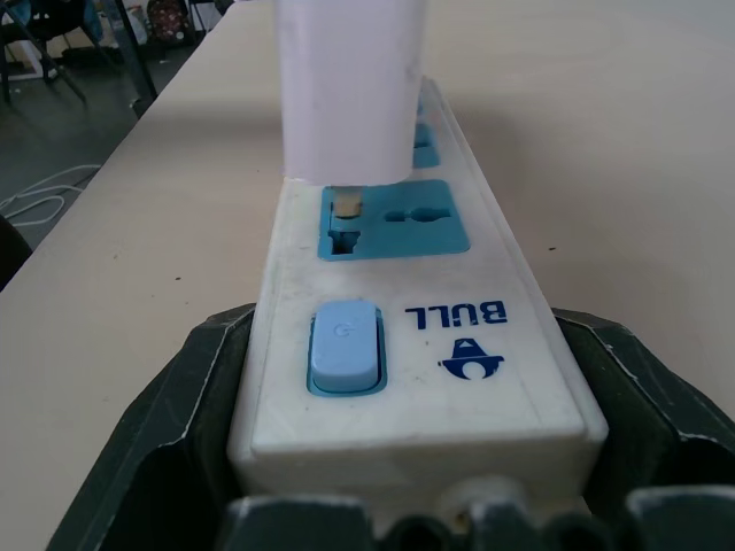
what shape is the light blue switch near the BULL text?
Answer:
It's a rectangle with rounded corners.
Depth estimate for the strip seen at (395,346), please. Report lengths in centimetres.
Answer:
7.3 cm
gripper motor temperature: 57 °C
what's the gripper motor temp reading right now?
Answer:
The gripper motor is at 57 °C.
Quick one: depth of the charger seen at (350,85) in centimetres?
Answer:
6.4 cm
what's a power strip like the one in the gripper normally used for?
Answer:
It's for powering several electrical devices from a single wall outlet.
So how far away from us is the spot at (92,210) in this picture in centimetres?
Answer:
19.5 cm
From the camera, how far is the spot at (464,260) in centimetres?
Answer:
8.6 cm
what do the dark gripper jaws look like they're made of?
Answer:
They look like black plastic.
